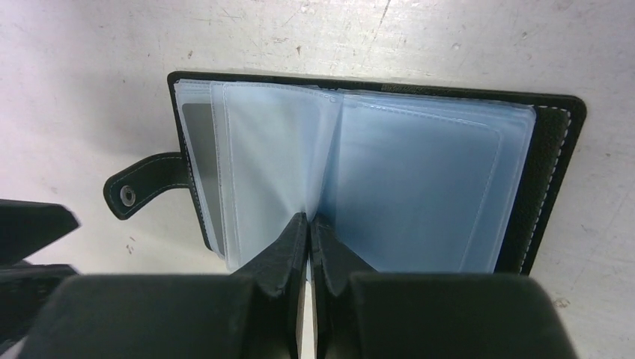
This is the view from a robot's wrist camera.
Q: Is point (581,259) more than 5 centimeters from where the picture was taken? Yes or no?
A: Yes.
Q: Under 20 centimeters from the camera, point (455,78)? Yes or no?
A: Yes.
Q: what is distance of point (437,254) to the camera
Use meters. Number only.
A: 0.124
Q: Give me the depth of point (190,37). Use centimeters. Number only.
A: 13.9
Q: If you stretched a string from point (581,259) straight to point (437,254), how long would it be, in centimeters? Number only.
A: 4.6
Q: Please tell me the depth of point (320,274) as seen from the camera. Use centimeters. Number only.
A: 8.0
